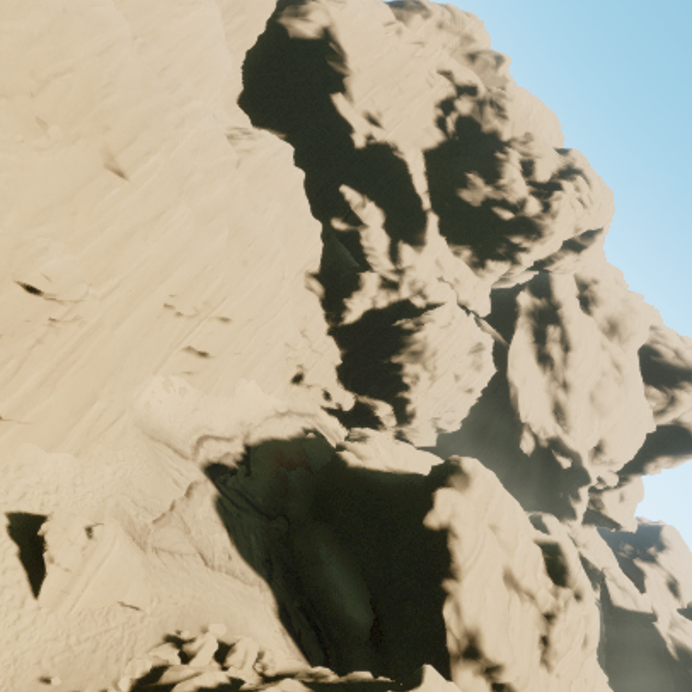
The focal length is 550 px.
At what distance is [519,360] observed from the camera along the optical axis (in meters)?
67.4

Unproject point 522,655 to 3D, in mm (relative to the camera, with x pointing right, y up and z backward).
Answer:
(8970, -15607, -26285)

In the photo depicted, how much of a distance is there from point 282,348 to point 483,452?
1227 inches

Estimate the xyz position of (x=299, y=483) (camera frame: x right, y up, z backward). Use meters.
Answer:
(-2.83, -8.93, -35.82)

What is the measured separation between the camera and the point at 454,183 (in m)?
54.6

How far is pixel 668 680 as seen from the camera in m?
50.6

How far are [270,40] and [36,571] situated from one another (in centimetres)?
4954

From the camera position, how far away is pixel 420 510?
30.9 meters

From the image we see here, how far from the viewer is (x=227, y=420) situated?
38.0m

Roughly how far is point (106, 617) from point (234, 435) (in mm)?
18195

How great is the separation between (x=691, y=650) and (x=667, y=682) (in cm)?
405

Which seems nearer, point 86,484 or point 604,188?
point 86,484

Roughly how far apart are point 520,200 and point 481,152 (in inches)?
332

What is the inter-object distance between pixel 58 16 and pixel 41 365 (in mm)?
12749

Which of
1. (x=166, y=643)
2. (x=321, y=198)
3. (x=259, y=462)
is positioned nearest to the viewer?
(x=166, y=643)

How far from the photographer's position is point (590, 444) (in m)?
68.1

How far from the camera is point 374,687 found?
19457 mm

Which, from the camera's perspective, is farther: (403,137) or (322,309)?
(403,137)

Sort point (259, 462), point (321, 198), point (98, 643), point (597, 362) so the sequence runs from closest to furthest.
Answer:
point (98, 643) < point (259, 462) < point (321, 198) < point (597, 362)

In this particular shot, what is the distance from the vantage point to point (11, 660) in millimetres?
16529

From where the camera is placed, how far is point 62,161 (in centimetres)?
2334

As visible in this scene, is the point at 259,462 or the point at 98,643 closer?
the point at 98,643

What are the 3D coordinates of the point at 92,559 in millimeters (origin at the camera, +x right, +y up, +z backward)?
(-8498, -7338, -19664)
